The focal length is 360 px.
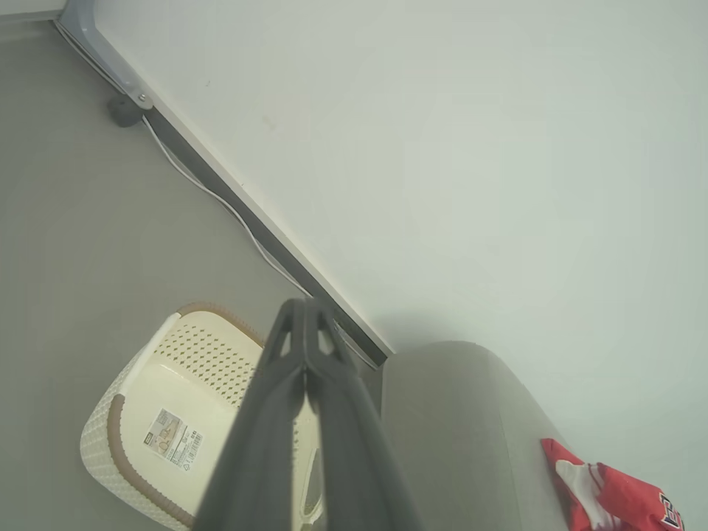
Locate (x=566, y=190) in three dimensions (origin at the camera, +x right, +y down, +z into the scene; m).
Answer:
(0.399, -0.141, 0.722)

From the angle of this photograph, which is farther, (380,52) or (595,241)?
(595,241)

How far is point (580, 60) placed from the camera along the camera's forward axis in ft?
1.969

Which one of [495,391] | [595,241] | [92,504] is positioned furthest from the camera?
[595,241]

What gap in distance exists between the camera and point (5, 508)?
0.308 m

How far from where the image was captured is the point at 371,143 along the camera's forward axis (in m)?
0.723

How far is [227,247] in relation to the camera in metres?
0.780

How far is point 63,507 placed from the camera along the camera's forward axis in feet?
1.153

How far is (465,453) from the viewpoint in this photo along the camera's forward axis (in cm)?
59.6

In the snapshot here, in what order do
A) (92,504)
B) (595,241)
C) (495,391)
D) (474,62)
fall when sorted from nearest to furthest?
1. (92,504)
2. (474,62)
3. (495,391)
4. (595,241)

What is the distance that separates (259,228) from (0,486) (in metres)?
0.654

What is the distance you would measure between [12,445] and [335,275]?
0.702m

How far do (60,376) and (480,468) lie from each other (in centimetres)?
61.9

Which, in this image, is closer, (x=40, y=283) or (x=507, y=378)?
(x=40, y=283)

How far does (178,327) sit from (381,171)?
1.620 ft

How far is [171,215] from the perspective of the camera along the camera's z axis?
688 millimetres

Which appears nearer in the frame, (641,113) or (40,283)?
(40,283)

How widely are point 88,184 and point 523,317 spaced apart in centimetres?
96.5

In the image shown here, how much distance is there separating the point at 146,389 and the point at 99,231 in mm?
270

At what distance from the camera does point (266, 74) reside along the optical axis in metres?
0.673

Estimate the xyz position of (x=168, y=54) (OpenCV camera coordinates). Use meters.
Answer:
(-0.358, -0.413, 0.672)

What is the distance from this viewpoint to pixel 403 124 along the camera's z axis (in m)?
0.693

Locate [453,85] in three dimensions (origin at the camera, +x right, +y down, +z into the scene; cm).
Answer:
(16.9, -30.9, 64.6)
